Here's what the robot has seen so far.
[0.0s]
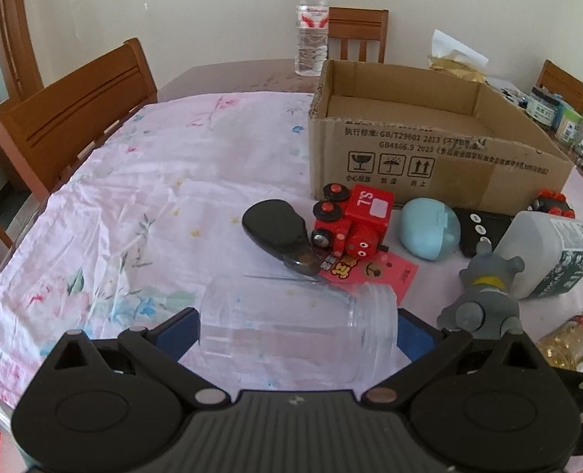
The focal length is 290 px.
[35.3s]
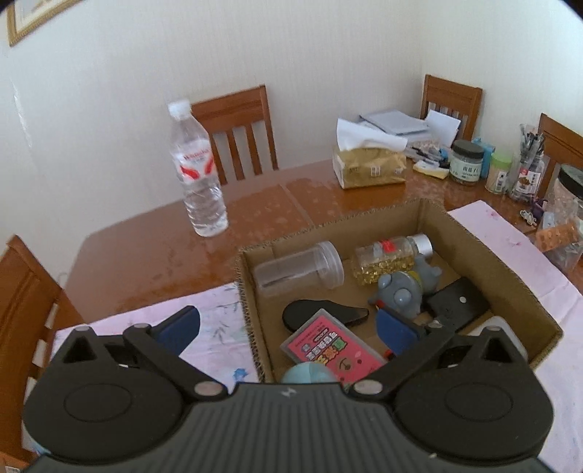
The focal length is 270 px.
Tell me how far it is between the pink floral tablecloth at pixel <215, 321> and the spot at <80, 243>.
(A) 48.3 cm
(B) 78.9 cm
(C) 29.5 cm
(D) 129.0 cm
D
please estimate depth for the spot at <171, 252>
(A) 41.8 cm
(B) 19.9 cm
A
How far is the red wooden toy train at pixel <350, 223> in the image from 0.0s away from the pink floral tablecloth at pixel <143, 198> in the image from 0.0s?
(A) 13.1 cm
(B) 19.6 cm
B
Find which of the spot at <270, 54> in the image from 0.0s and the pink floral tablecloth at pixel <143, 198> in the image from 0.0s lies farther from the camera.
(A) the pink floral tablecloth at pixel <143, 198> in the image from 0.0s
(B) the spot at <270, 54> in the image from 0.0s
B
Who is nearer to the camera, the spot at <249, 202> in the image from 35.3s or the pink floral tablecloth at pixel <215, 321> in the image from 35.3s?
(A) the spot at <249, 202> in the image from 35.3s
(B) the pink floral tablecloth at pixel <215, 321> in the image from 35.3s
B
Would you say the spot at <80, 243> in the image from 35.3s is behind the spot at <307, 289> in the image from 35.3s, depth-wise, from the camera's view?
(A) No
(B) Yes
B
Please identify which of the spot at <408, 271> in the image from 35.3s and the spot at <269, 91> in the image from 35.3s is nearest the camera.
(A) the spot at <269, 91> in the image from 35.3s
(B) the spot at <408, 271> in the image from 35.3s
B
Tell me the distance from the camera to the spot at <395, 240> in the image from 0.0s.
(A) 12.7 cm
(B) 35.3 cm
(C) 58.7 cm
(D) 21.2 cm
D
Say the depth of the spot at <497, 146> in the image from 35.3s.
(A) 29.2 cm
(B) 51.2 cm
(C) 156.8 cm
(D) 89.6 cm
D
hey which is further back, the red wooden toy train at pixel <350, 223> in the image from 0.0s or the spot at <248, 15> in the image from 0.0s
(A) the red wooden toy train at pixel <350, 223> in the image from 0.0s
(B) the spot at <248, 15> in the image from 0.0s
B
